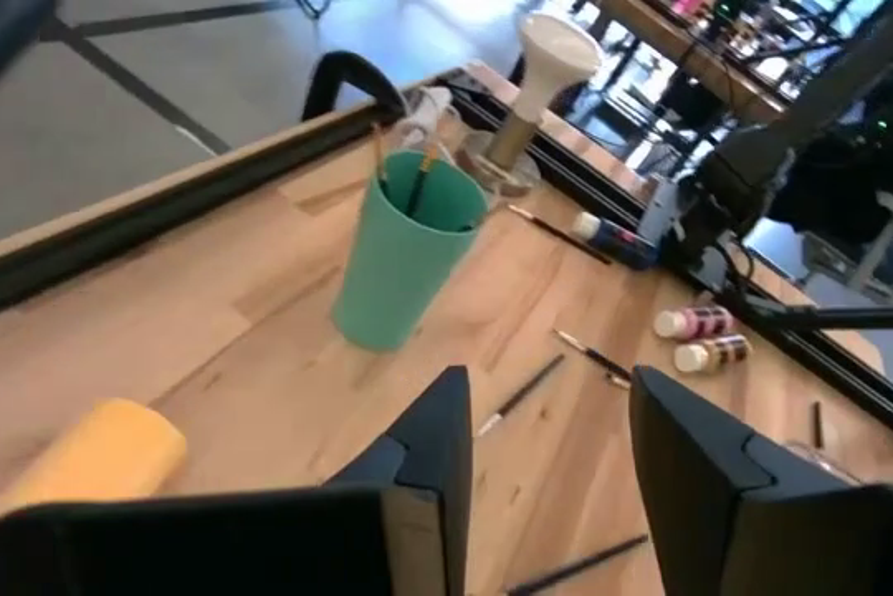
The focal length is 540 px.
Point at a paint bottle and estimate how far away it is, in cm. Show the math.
Pixel: (599, 232)
Edge pixels: (576, 220), (654, 262)
Span in the image = √((654 - 576)² + (262 - 220)²) = 89 px
True span ≈ 10.2 cm
Depth = focal length · true span / span in the image = 540 · 10.2 / 89 = 61.9 cm
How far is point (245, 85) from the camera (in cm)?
184.2
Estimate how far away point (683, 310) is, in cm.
56.9
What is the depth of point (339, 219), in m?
0.467
